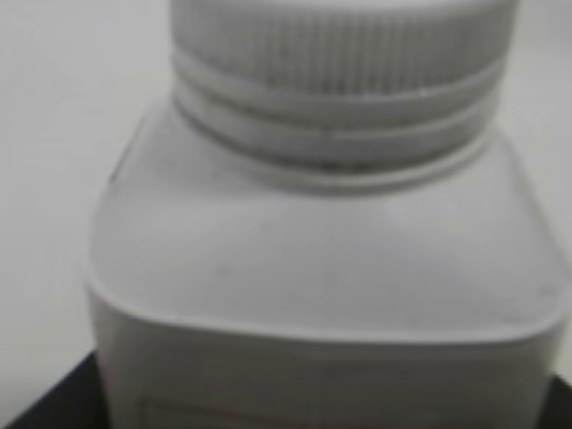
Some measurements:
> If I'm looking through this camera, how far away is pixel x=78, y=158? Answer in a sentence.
The depth of pixel x=78, y=158 is 10.1 inches.
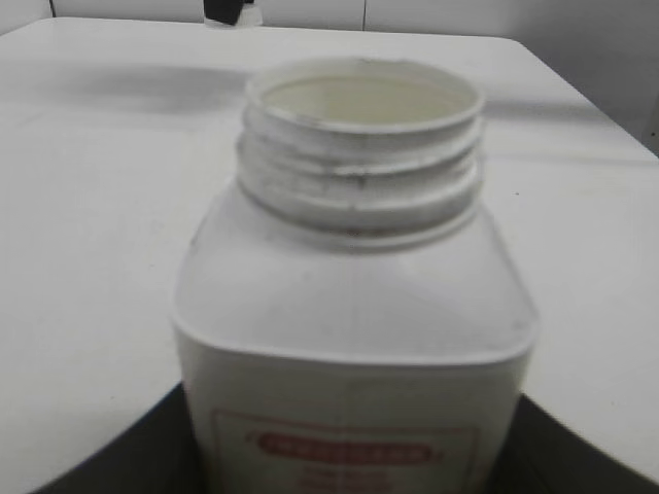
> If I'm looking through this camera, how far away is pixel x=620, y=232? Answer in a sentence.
The depth of pixel x=620, y=232 is 10.7 inches.
